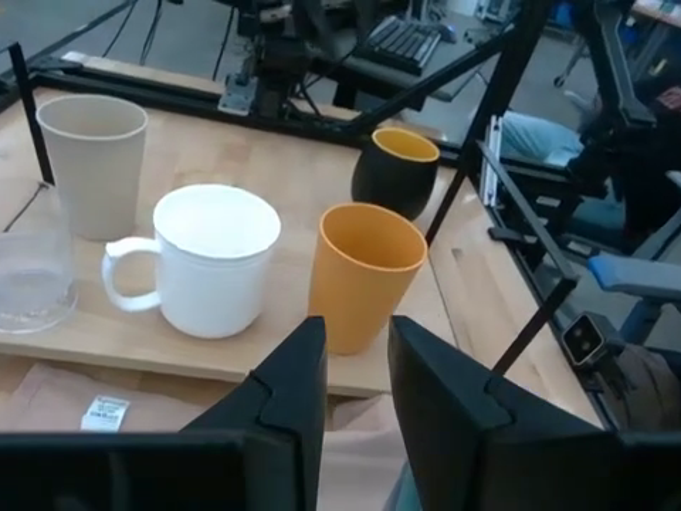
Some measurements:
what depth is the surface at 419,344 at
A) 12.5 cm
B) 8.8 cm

B

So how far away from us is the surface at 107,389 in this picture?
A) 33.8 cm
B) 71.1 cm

A

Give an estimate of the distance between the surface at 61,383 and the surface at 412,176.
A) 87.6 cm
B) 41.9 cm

B

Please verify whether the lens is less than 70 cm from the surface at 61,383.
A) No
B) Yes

B

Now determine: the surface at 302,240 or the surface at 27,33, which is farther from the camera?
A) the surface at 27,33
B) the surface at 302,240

A

